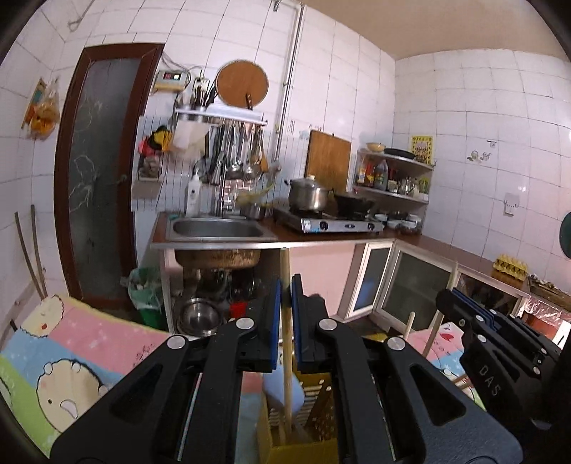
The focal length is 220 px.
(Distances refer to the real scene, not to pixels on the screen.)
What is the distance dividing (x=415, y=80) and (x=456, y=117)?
2.204ft

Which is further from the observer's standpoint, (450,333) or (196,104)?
(196,104)

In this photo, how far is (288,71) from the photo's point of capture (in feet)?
4.40

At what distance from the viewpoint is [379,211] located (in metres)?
2.11

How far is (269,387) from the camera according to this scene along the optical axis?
0.15 metres

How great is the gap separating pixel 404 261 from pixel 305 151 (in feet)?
3.60

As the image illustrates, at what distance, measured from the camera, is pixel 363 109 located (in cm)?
178.0

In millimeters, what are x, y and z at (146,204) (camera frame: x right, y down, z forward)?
(-866, -140, 1171)

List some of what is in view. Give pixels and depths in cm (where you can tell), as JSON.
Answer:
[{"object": "long wooden chopstick", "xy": [286, 332], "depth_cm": 11.1}, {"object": "pot", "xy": [307, 195], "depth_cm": 126.2}, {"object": "steel sink", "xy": [214, 228], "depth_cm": 108.6}, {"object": "yellow slotted utensil holder", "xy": [296, 446]}, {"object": "cartoon-print quilt", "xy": [71, 361]}]

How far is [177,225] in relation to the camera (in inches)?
40.51

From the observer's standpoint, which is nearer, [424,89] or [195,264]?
[195,264]

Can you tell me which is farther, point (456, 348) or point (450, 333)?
point (450, 333)

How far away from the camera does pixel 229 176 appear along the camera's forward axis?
4.233 feet

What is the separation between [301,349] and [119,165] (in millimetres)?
1463

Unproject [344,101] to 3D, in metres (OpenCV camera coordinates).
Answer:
(0.520, -1.104, 1.659)

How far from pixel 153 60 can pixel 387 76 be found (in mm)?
2267

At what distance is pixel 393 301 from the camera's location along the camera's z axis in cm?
148.1

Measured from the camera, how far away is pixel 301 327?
8.0 centimetres
